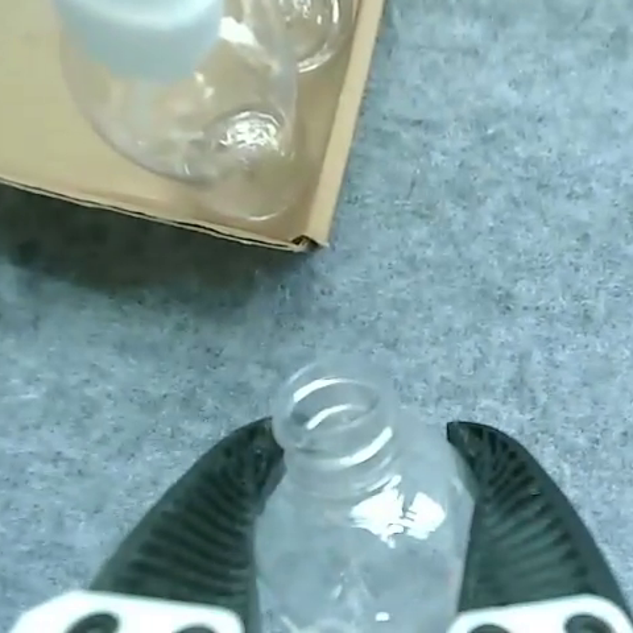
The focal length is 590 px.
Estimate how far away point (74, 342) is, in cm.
18.9
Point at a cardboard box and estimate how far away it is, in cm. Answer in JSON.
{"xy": [27, 139], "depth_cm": 18.3}
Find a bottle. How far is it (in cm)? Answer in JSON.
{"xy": [216, 124], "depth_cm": 18.6}
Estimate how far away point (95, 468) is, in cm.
19.1
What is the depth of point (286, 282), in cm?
19.5
